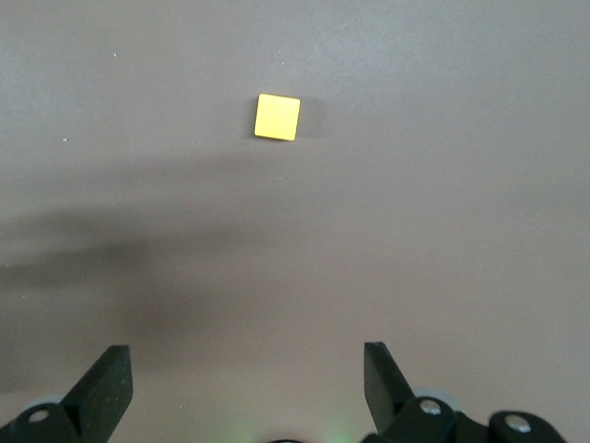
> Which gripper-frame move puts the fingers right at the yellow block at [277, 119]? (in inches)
1 inch right; 5 inches up; 14 inches forward
